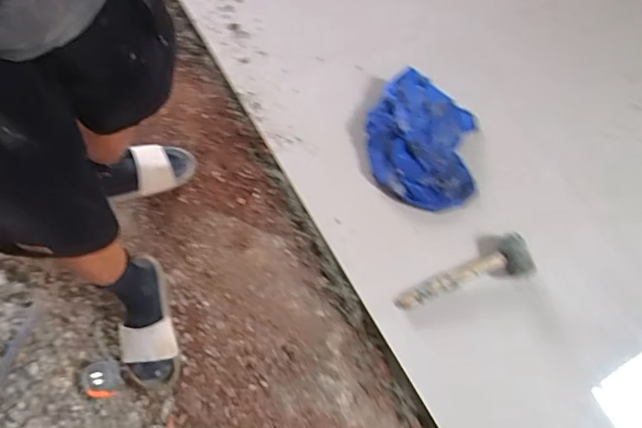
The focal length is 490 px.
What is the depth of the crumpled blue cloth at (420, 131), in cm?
118.4
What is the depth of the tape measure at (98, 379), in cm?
99.5
